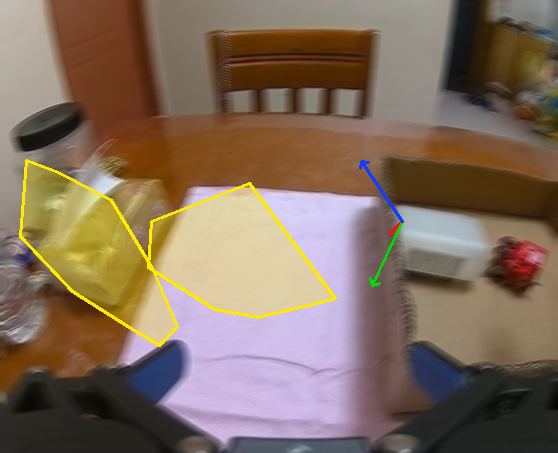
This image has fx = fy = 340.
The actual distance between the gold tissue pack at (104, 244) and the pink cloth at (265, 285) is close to 0.15 m.
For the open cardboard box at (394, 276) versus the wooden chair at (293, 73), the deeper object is the wooden chair.
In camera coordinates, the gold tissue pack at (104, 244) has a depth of 0.28 m.
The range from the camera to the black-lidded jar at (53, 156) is 0.31 m.
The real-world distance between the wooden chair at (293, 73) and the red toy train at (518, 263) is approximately 0.65 m.
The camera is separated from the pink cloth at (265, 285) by 0.31 m.
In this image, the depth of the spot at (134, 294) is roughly 0.31 m.
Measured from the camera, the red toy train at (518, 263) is 0.26 m away.
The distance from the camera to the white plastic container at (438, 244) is 0.26 m.
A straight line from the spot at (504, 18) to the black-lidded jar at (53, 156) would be 4.15 m long.
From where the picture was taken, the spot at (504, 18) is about 2.61 m away.
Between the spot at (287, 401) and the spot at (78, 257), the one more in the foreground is the spot at (287, 401).
